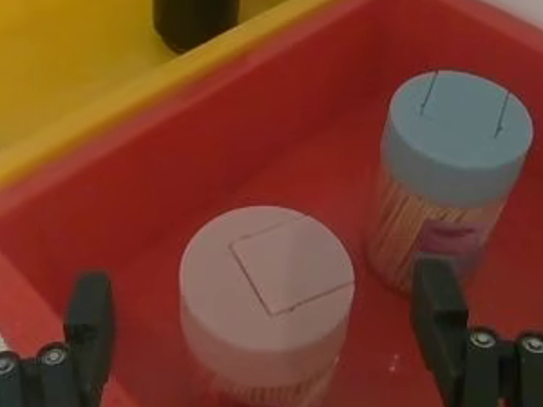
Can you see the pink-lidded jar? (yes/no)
yes
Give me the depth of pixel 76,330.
6.3 in
